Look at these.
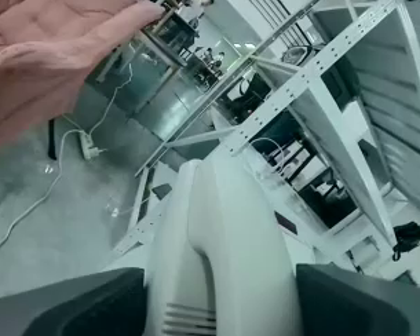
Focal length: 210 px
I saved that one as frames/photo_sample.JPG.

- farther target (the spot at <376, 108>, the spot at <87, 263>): the spot at <376, 108>
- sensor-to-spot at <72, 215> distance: 82 cm
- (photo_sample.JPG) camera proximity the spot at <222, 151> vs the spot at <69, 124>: the spot at <222, 151>
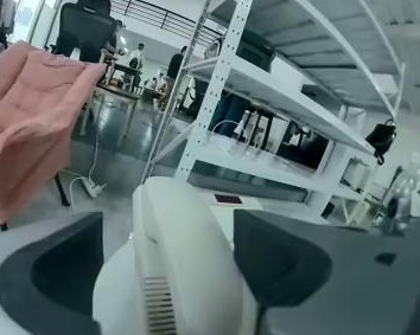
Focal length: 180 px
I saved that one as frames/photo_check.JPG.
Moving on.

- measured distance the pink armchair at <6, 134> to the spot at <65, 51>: 136 cm
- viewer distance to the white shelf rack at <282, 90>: 71 cm
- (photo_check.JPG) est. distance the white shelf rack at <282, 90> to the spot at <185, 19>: 685 cm
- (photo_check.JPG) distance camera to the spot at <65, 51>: 98 cm
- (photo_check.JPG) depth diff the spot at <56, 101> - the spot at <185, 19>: -451 cm
